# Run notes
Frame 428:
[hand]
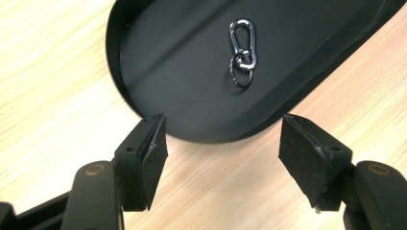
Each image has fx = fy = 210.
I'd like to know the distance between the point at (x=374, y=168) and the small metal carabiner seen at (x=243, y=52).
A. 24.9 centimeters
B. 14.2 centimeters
B.
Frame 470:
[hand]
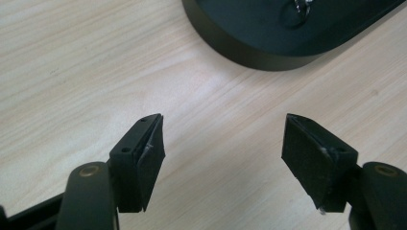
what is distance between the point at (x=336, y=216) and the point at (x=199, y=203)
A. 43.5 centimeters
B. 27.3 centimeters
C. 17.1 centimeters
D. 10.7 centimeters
D.
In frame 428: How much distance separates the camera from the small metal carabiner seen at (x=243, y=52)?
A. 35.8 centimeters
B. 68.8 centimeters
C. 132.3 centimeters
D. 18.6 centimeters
D.
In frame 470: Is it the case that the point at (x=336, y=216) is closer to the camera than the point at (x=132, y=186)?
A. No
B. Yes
A.
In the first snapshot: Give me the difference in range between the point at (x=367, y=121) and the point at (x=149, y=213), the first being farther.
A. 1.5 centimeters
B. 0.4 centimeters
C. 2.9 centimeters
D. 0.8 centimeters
C.
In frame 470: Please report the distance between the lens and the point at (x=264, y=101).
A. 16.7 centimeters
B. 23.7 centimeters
A.
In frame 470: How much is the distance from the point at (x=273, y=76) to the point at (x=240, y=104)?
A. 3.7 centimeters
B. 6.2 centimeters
A.
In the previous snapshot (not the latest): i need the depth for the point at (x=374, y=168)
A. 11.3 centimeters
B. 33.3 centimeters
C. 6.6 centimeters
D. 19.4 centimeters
C.
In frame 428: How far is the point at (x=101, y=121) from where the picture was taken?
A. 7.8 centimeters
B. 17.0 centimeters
B.
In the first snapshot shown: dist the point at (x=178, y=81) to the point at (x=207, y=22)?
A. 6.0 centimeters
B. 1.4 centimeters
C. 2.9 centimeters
A.
